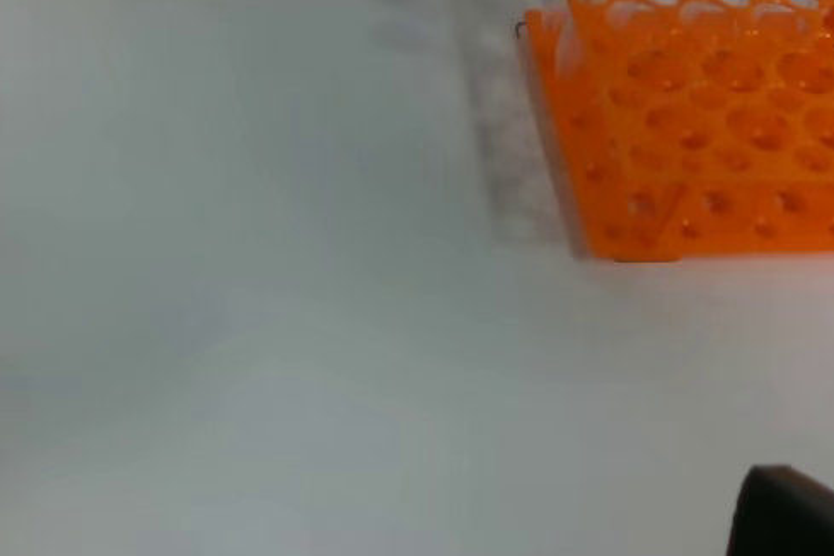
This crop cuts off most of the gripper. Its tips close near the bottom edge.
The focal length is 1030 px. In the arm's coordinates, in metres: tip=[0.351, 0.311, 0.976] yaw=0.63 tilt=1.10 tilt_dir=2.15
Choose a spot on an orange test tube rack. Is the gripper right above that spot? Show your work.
Orange test tube rack: pixel (696, 132)
Going straight down, the gripper lands: below the image
Error right in the image ≈ 0.174 m
Error up in the image ≈ 0.267 m
Image right, in the arm's axes = (cos(yaw), sin(yaw)) = (cos(0.63), sin(0.63)) = (0.808, 0.589)
Image up, in the arm's axes = (-sin(yaw), cos(yaw)) = (-0.589, 0.808)
Move = error right * image right + error up * image up = 0.174 * (0.808, 0.589) + 0.267 * (-0.589, 0.808) = (-0.017, 0.318) m
Goal = tip + move = (0.351, 0.311) + (-0.017, 0.318) = (0.334, 0.629) m
Distance to move = sqrt((-0.017)^2 + 0.318^2) = 0.318 m
Lined up (within 0.02 m)? 0.318 >= 0.02, so no
